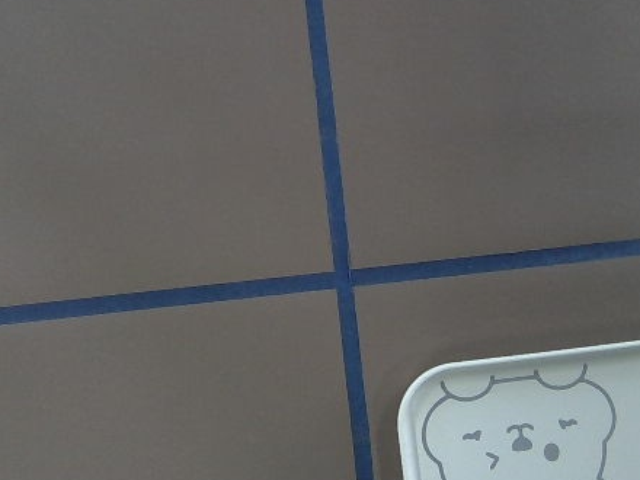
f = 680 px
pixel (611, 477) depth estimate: 0.387 m
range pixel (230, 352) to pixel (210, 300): 0.032 m
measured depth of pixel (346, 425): 0.382 m
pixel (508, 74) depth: 0.399 m
